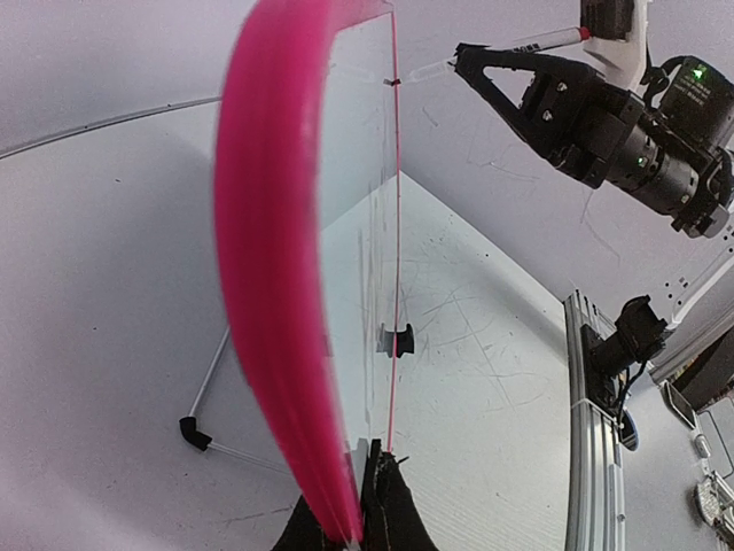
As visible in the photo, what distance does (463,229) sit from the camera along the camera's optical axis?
68.1cm

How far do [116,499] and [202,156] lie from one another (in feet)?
1.306

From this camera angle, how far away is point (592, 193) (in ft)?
2.016

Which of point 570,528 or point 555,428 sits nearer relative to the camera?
point 570,528

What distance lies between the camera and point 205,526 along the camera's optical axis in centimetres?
19.5

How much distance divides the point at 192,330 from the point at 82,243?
130 mm

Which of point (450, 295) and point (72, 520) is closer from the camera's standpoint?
point (72, 520)

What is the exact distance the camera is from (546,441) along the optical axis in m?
0.397

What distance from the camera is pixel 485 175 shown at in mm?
686

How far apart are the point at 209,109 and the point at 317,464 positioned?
2.022 ft

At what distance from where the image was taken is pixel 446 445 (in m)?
0.330

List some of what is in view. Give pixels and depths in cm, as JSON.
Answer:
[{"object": "marker", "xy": [539, 44], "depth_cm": 19.8}]

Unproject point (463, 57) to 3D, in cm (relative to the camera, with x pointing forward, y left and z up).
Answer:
(20.7, -6.5, 12.7)

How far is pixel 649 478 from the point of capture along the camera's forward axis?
43.5cm

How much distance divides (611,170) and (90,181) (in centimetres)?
46.5

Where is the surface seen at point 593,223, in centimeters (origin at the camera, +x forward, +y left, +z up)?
(63.6, -44.1, 8.4)

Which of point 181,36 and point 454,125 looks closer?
point 181,36

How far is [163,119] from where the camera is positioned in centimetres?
47.1
